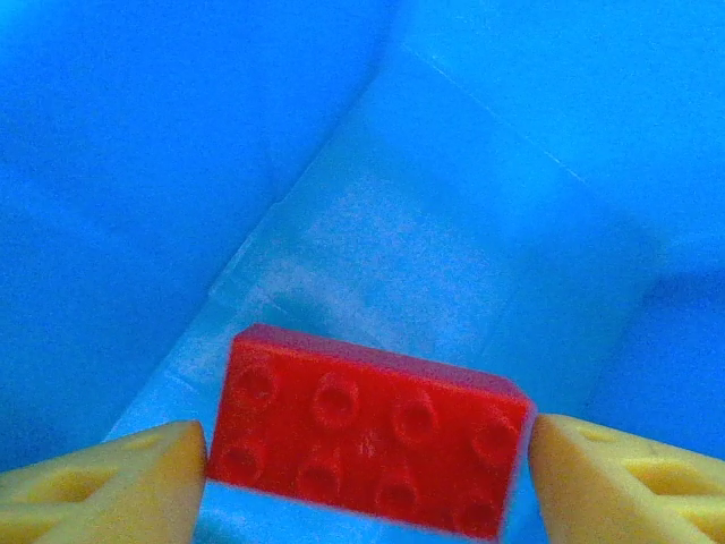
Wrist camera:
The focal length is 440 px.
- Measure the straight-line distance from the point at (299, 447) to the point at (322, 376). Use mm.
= 14
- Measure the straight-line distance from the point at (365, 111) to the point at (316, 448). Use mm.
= 113
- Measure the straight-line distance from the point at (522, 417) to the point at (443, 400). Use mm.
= 16
